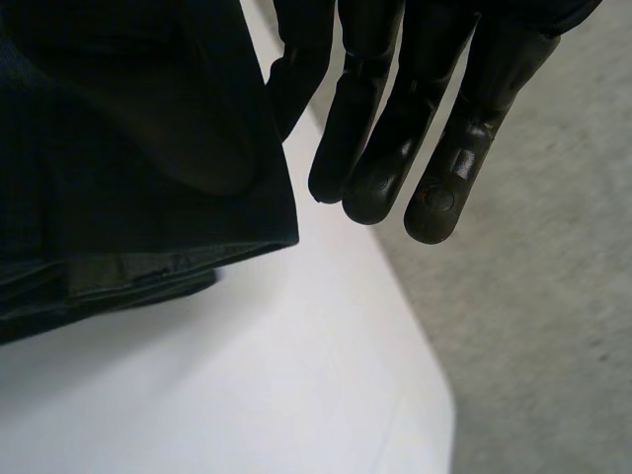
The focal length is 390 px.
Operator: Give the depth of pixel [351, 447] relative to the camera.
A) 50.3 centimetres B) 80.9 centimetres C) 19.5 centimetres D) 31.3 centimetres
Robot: D
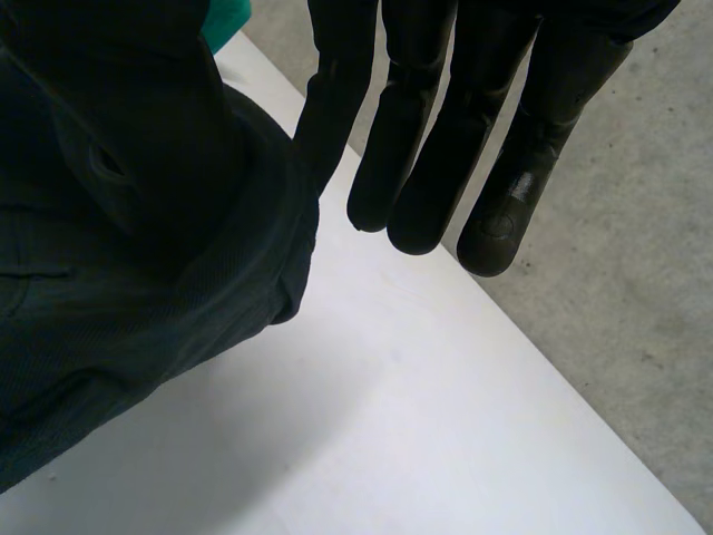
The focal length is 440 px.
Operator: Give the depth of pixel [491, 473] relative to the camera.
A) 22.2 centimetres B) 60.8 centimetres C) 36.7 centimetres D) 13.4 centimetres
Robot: C
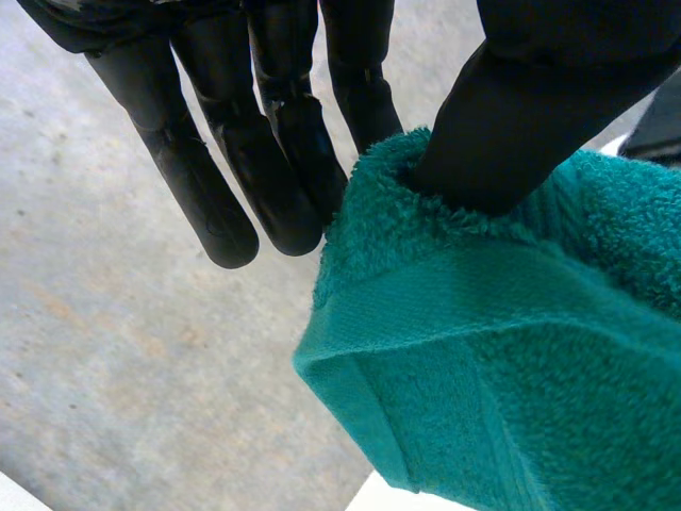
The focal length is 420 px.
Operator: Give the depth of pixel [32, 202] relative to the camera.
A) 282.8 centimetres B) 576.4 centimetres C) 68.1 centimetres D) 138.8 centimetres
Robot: C
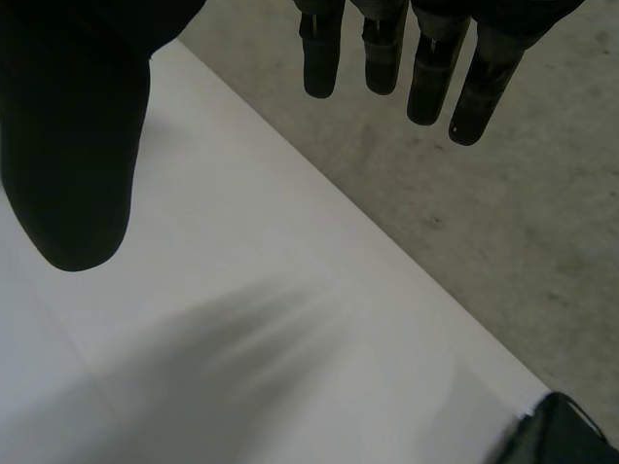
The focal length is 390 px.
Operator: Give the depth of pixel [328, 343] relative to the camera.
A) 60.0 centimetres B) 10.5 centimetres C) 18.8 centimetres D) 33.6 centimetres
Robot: D
